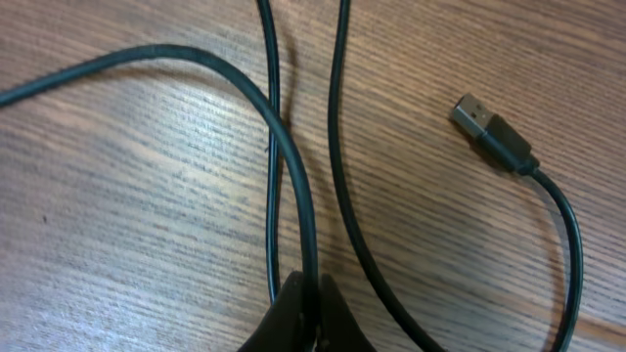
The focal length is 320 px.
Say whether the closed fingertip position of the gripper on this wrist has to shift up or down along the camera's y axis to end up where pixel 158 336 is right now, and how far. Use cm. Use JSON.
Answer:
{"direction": "down", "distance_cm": 2.3}

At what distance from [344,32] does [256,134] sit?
4.9 cm

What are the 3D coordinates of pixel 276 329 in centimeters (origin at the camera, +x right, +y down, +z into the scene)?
(-0.7, 2.9, 6.1)

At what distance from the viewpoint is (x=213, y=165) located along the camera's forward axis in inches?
4.48

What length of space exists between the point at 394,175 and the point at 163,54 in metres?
0.093

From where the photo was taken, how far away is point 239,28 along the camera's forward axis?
11.5 cm

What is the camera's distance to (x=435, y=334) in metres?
0.119

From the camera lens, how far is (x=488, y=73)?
12.1cm

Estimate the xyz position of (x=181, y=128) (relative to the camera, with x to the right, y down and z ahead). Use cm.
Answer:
(-4.7, -1.7, 11.3)

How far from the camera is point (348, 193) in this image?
4.56 inches

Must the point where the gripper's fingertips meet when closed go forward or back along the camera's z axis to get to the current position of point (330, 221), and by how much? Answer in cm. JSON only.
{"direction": "forward", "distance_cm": 2.1}

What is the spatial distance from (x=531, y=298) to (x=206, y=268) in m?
0.123

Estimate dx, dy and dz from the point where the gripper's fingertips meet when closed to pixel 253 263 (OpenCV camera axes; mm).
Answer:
(-21, -2, 20)

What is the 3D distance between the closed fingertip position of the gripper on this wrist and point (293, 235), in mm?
25

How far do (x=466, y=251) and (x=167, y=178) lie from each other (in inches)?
4.47

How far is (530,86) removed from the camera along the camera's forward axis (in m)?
0.122

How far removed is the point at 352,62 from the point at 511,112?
0.211ft

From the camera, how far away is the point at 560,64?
0.402ft

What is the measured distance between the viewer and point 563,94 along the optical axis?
0.402ft

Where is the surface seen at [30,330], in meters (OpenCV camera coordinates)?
(-0.099, 0.054, 0.110)

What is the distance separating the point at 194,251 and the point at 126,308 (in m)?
0.031

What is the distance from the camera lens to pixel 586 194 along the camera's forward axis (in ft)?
0.403
